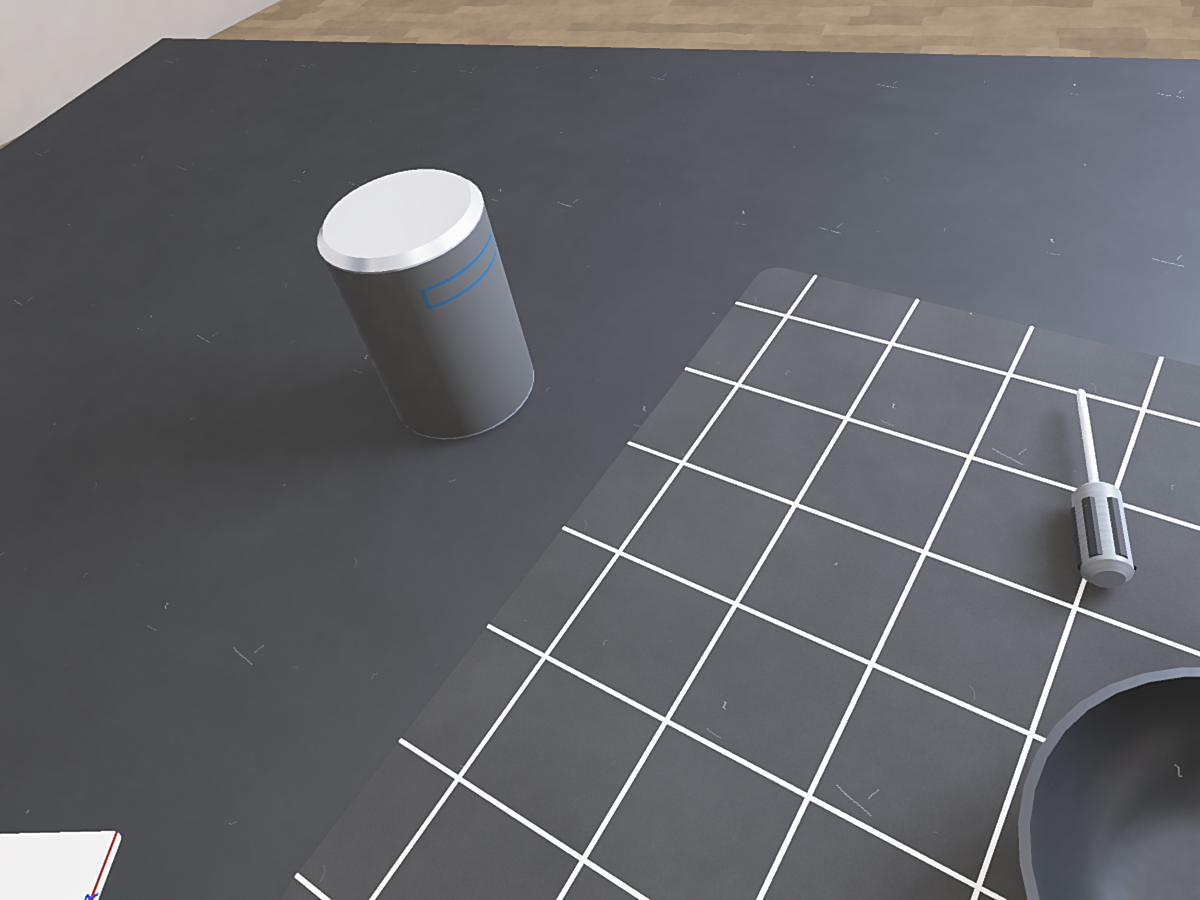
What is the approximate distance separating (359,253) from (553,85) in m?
0.382

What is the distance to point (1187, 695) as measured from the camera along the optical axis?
0.878ft

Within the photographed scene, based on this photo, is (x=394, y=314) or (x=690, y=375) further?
(x=690, y=375)

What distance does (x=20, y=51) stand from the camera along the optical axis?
2366 millimetres

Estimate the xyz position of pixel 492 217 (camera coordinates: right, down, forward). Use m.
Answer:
(-0.070, -0.151, 0.563)

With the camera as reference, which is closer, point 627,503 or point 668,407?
point 627,503

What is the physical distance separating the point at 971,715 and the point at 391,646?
0.731 feet

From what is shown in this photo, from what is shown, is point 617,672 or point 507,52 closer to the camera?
point 617,672

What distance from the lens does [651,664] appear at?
334 millimetres

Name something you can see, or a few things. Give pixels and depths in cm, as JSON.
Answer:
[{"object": "screwdriver", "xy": [1100, 522], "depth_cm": 32.4}]

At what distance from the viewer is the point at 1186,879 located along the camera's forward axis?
0.256 meters

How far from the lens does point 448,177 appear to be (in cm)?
38.7

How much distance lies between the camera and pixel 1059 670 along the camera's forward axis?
30.7cm

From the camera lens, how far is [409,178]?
39.2 cm

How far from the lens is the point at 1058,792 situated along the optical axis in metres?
0.262

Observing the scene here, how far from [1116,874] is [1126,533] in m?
0.122

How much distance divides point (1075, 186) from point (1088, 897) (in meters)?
0.384

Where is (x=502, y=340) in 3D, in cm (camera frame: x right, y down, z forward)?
(-4.5, -5.1, 40.5)
